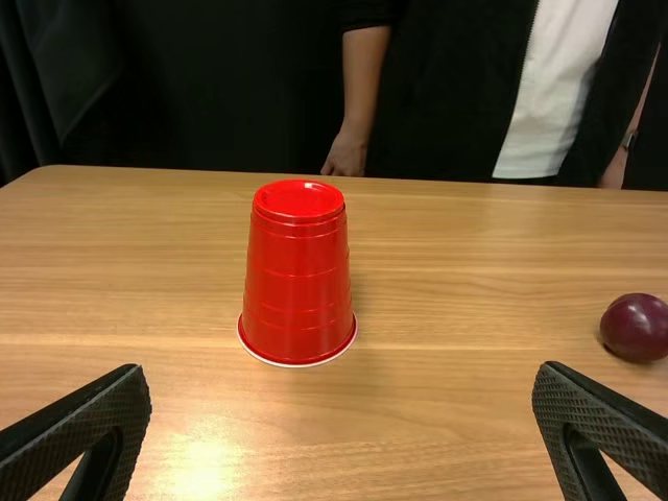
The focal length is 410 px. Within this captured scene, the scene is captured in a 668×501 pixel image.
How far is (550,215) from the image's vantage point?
1.783ft

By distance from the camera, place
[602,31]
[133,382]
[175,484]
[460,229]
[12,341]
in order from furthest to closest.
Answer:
1. [602,31]
2. [460,229]
3. [12,341]
4. [175,484]
5. [133,382]

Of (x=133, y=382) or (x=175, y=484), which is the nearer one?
(x=133, y=382)

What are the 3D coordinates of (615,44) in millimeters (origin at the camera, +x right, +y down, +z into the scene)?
(412, -303, 599)

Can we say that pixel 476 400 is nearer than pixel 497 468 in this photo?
No

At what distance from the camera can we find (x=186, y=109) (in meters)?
0.62

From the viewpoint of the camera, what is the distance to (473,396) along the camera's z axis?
28.1 cm

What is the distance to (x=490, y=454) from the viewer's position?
244 mm

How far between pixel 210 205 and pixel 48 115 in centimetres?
31.5

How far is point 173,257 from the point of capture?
0.41 m

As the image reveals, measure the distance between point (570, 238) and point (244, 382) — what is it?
41.8 centimetres

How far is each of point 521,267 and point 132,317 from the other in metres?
0.37

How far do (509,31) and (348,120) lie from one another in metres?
0.26

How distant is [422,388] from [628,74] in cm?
61.7

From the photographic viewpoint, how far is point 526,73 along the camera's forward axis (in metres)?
0.61

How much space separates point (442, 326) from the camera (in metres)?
0.34

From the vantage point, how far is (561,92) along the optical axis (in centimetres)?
62.9

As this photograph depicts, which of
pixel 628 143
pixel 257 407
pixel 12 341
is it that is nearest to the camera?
pixel 257 407

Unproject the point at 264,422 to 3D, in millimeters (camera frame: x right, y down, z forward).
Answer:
(-46, 109, 254)

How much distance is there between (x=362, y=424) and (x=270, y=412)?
5.9 centimetres

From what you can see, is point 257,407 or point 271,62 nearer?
point 257,407

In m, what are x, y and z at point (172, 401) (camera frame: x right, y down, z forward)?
(-0.107, 0.099, 0.263)

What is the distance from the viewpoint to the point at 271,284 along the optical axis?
0.893 feet
